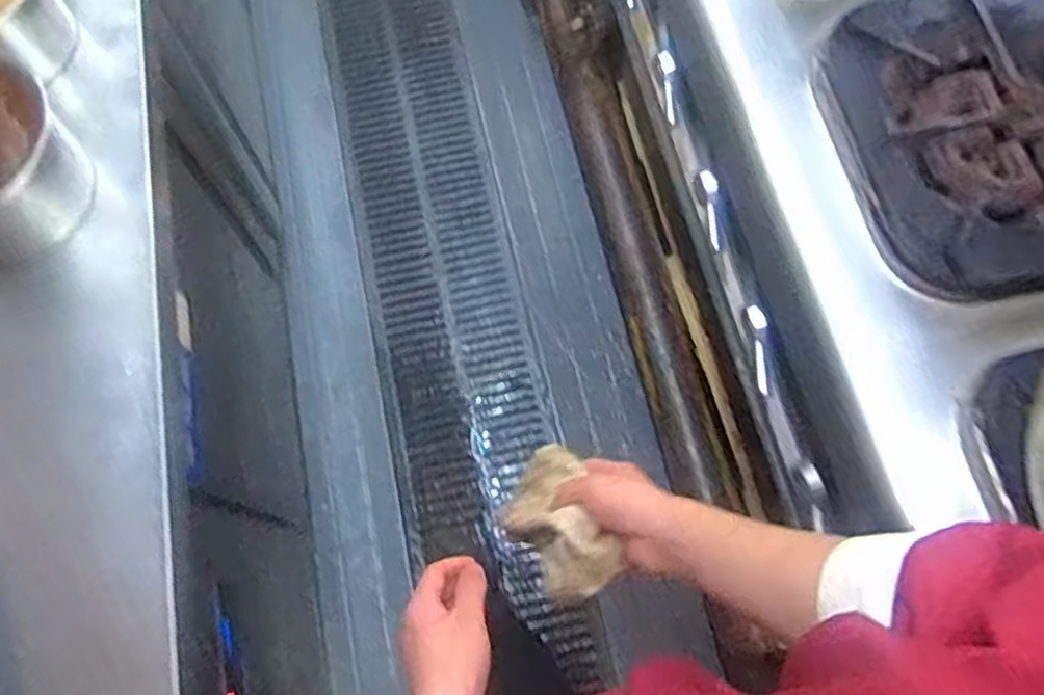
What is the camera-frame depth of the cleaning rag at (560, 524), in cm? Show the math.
Opposite edges: (530, 457), (596, 594)
Real size across the view ≈ 13.1 cm
Size in the image = √((596 − 530)² + (594 − 457)²) = 152 px
Focal length ≈ 810 px
Depth = focal length × real size / size in the image = 810 × 13.1 / 152 = 69.8 cm
